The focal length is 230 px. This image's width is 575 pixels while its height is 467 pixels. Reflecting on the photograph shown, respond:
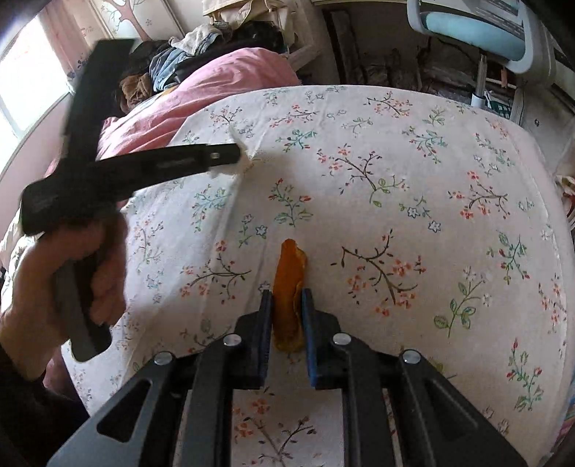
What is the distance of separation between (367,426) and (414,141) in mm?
233

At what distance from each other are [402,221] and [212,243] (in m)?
0.155

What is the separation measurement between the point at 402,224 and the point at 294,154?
12.8 centimetres

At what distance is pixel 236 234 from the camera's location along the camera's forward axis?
186mm

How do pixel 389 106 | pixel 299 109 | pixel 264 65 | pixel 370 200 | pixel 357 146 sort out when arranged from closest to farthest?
1. pixel 370 200
2. pixel 357 146
3. pixel 389 106
4. pixel 299 109
5. pixel 264 65

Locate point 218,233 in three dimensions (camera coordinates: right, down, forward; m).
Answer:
(-0.060, 0.000, 0.192)

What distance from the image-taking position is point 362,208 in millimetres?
165

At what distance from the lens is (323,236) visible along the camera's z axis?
6.37 inches

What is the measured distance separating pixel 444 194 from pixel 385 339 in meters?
0.123

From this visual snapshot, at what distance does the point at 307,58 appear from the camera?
2.214 ft

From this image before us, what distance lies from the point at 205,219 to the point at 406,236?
17.5cm

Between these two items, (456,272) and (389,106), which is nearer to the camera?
(456,272)

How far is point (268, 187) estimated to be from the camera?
0.672ft

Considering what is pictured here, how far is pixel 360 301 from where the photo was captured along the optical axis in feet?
0.425

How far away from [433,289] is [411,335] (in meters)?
0.032

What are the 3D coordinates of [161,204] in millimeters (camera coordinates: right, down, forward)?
(-155, -37, 246)

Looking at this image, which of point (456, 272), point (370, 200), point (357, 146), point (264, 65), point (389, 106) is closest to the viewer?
point (456, 272)

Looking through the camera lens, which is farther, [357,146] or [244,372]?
[357,146]

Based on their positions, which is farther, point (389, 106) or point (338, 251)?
point (389, 106)

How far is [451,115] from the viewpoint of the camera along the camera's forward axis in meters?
0.194

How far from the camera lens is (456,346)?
93 millimetres

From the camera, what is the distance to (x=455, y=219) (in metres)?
0.135

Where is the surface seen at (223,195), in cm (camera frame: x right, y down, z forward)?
(-6.4, -3.8, 21.8)
